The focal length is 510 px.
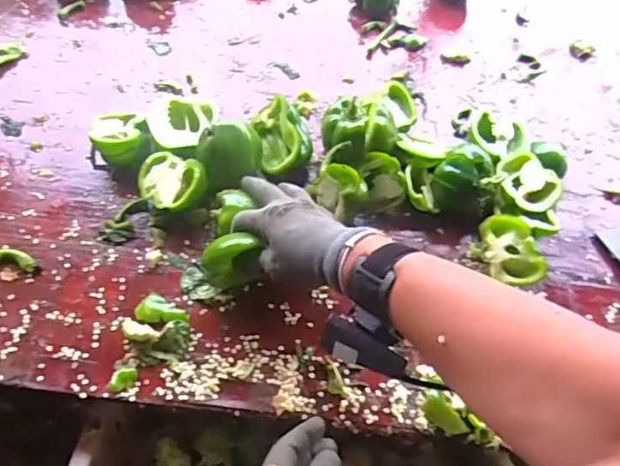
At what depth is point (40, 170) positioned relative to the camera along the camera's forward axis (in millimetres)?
549

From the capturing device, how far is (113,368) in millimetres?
436

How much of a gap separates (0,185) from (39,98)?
5.41 inches

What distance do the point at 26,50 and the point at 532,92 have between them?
67.7 cm

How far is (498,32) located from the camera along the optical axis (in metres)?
0.754

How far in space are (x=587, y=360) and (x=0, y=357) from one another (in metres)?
0.447

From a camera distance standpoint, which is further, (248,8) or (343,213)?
(248,8)

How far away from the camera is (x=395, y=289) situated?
0.345 metres

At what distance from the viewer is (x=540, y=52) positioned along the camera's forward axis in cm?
74.1

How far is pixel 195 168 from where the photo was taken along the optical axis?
1.644ft

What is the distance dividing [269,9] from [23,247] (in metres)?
0.487

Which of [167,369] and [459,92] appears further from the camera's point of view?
[459,92]

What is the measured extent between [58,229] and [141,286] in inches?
4.49

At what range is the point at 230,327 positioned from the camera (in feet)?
1.540

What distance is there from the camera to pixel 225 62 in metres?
0.671

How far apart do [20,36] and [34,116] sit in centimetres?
16.3

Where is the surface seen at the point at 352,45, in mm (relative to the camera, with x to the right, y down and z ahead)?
(59, -263, 715)

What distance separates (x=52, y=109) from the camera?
1.965 feet

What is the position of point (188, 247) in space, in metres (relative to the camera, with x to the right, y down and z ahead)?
(-0.124, 0.015, 0.510)

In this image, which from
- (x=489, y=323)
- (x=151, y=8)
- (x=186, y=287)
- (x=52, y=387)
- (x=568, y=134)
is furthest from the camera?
(x=151, y=8)

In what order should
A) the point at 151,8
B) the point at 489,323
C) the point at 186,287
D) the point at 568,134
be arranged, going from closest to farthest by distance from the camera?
the point at 489,323 < the point at 186,287 < the point at 568,134 < the point at 151,8

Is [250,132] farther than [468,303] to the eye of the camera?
Yes

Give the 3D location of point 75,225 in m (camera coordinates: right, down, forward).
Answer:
(-0.244, -0.007, 0.514)
